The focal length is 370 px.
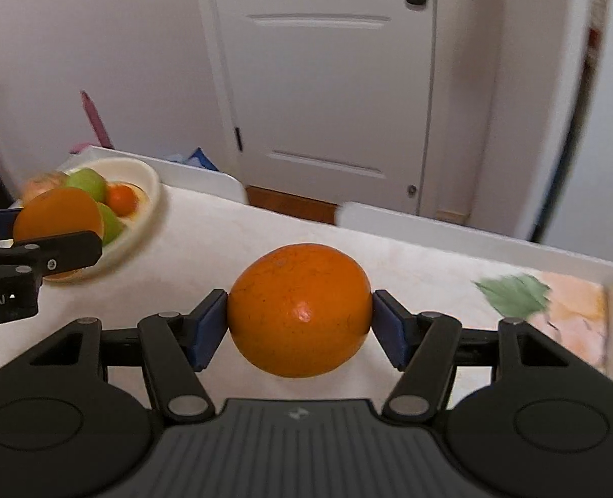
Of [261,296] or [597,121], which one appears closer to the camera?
[261,296]

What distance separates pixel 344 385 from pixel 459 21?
102.5 cm

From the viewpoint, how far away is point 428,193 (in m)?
1.33

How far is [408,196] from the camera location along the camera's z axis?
138.2cm

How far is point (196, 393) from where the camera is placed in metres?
0.06

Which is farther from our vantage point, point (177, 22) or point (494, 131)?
point (177, 22)

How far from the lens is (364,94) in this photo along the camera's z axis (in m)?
1.16

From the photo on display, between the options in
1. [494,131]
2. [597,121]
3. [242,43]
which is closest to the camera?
[597,121]

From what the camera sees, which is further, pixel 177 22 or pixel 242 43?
pixel 242 43

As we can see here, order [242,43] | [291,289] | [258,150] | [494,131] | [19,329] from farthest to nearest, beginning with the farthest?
1. [258,150]
2. [242,43]
3. [494,131]
4. [19,329]
5. [291,289]

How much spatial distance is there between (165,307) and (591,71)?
42.6 cm

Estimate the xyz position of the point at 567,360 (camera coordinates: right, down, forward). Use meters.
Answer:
(0.058, 0.027, 0.066)

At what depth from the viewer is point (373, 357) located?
270 millimetres

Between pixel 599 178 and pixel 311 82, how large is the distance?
1091mm

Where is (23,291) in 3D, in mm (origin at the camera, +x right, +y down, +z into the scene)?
(-99, 18, 104)

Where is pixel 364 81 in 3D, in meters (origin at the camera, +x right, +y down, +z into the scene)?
(0.191, -0.536, 1.122)

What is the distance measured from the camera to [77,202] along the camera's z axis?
0.17 metres

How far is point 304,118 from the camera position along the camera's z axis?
1.32m

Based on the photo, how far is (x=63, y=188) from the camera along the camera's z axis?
0.17 m

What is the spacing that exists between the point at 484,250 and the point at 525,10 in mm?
398

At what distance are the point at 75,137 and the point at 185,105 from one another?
48.3cm

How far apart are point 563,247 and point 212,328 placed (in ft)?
1.28

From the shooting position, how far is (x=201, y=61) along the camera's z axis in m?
1.24
